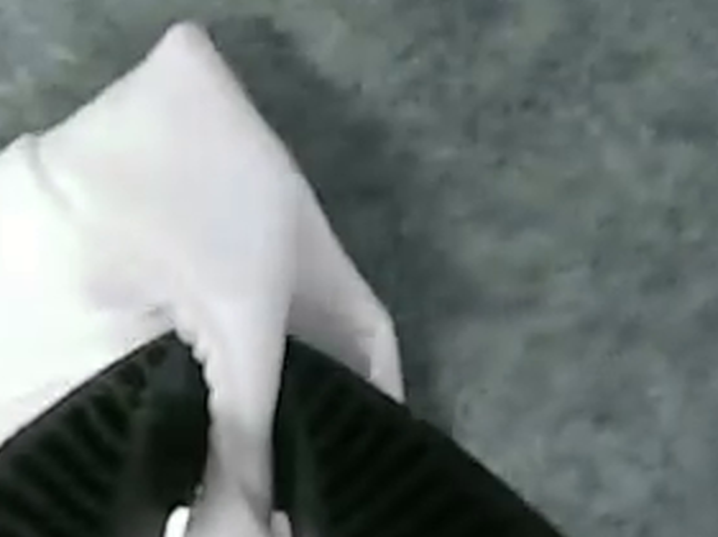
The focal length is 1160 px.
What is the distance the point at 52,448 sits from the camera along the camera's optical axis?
108 mm

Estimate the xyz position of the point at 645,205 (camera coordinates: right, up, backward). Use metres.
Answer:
(0.028, 0.006, -0.115)

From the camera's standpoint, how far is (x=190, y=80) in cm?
11.1

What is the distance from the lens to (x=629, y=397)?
4.88 inches

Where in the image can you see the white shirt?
(154, 244)

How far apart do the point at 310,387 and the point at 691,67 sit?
0.048m

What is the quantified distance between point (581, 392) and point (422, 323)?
18 mm

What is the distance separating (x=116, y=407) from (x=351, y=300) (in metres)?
0.026

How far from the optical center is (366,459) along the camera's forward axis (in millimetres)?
109

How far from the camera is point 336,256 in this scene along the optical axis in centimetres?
11.8

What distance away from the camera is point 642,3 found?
107 millimetres

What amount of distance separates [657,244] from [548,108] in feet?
0.059

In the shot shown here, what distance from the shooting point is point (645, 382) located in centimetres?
12.3

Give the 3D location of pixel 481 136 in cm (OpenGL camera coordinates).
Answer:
(1.2, 1.3, -11.3)

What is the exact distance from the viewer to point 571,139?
11.3 cm
